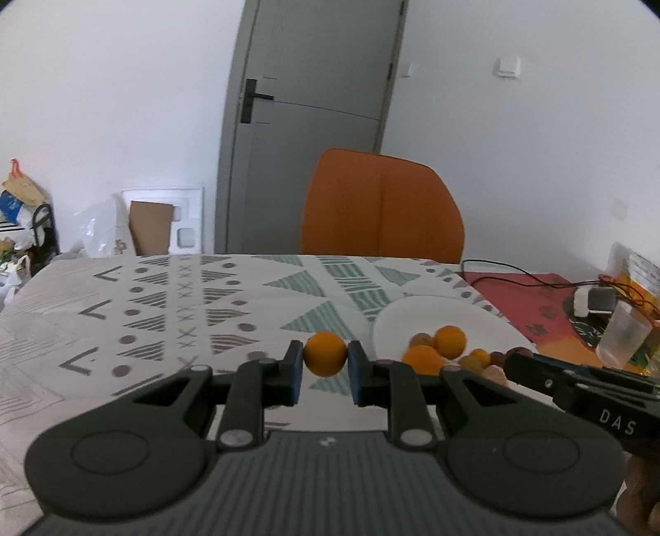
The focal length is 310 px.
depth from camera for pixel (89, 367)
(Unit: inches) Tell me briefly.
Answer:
In camera coordinates, pixel (89, 367) has a depth of 8.1 in.
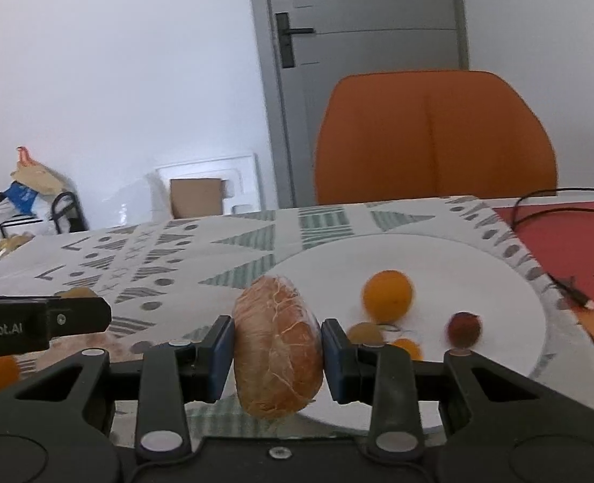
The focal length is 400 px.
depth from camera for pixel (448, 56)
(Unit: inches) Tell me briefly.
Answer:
In camera coordinates, pixel (448, 56) has a depth of 58.6 in.
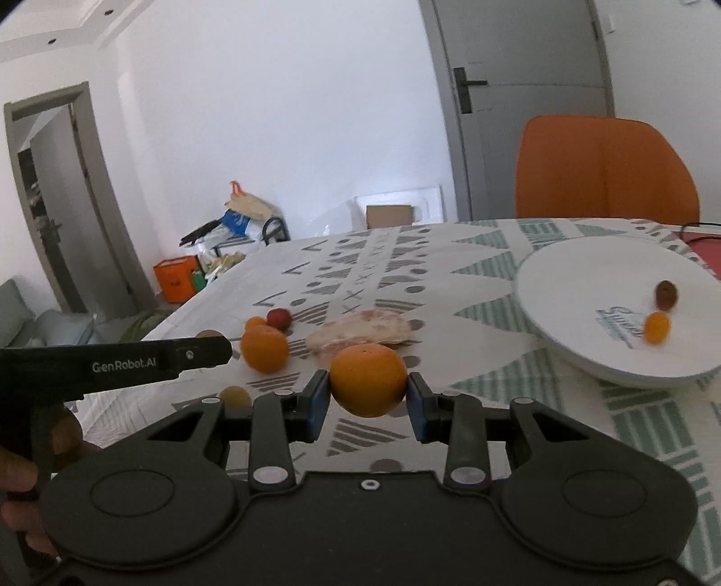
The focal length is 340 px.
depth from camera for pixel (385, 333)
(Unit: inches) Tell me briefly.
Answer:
In camera coordinates, pixel (385, 333) has a depth of 10.4 in.
